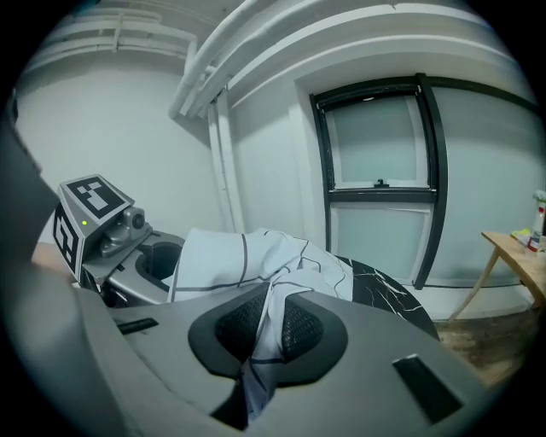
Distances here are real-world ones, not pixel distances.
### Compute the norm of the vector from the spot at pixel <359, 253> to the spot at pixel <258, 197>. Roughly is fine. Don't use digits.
one thousand ninety-nine millimetres

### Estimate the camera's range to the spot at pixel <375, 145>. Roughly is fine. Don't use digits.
seven hundred forty-four millimetres

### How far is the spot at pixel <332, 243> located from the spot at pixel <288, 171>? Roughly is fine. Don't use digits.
eight hundred twelve millimetres

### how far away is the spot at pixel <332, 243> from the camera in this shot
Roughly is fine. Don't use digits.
one thousand one hundred ninety-four millimetres

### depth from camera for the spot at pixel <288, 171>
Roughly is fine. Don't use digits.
nine hundred fifteen millimetres

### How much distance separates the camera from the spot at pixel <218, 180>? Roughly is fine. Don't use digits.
one thousand one hundred thirty-four millimetres

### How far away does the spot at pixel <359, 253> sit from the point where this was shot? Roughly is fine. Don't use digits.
one thousand sixty millimetres

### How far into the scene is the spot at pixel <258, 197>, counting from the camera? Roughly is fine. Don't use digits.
one thousand one hundred eighty-two millimetres

